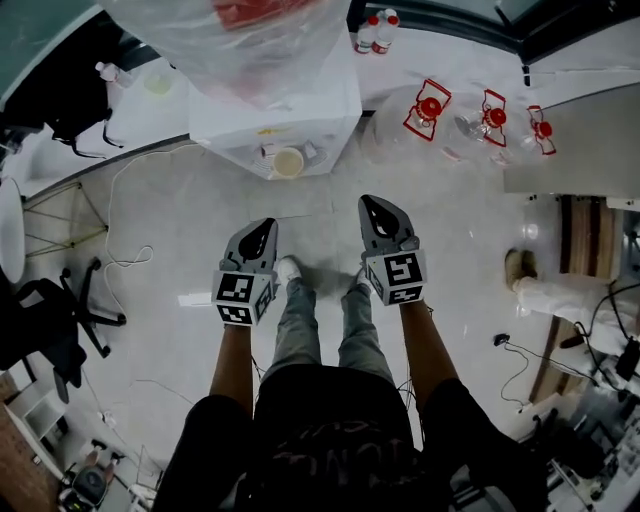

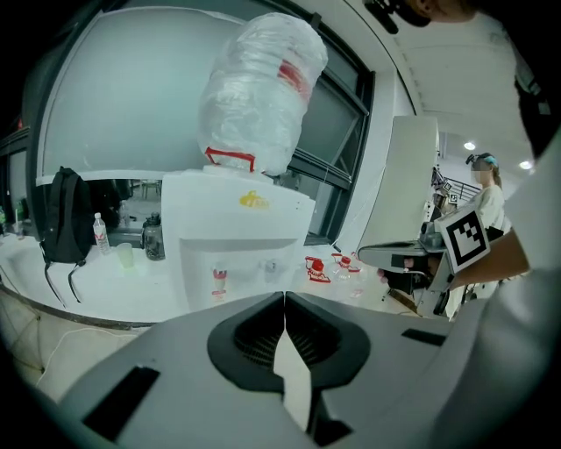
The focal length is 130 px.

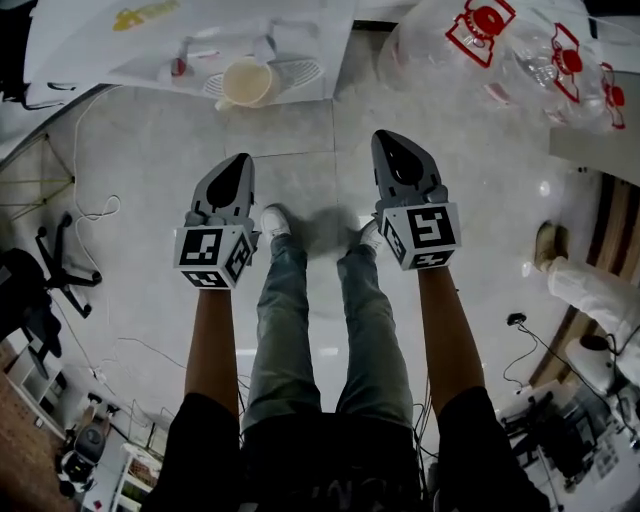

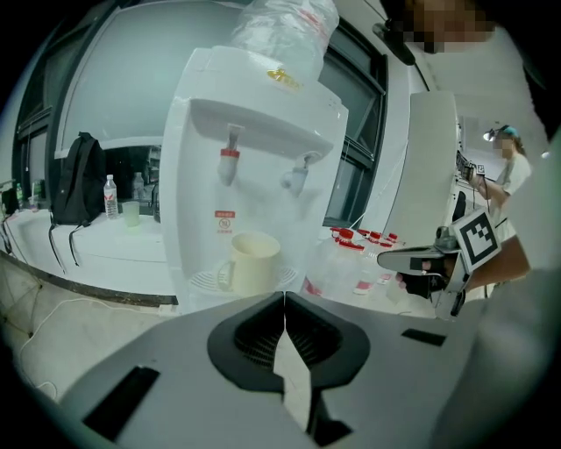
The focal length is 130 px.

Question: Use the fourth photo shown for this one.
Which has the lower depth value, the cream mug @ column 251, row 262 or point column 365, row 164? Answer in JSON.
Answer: {"estimate": "cream mug @ column 251, row 262"}

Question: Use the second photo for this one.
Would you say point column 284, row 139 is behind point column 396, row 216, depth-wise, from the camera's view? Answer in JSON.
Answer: {"estimate": false}

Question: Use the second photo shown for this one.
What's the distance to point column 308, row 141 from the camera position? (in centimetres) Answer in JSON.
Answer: {"estimate_cm": 96.8}

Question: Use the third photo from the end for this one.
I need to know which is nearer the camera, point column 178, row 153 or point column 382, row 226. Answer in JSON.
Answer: {"estimate": "point column 178, row 153"}

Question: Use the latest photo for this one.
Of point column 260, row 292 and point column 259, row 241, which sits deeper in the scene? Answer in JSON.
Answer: {"estimate": "point column 259, row 241"}

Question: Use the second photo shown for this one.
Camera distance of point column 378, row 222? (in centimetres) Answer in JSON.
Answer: {"estimate_cm": 101.7}

